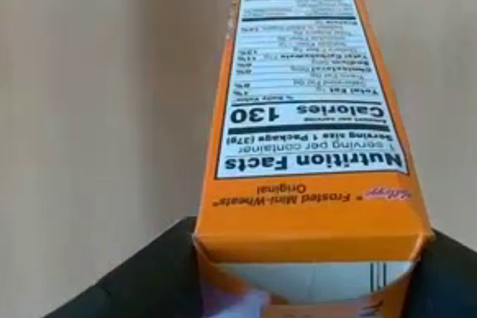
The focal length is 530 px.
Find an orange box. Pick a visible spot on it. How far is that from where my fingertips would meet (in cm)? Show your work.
Where the fingertips would meet: at (305, 245), depth ≈ 11.0 cm
Orange box: at (312, 231), depth ≈ 8.6 cm
Ahead = object depth - fingertip depth = 8.6 - 11.0 = -2.4 cm
Right of the fingertips ≈ -0.1 cm
Down from the fingertips ≈ -0.6 cm
Straight-line distance = √(ahead² + right² + down²) = √((-2.4)² + (-0.1)² + (-0.6)²) = 2.5 cm
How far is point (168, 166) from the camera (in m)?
0.254
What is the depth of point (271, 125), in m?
0.109
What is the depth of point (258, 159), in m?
0.101
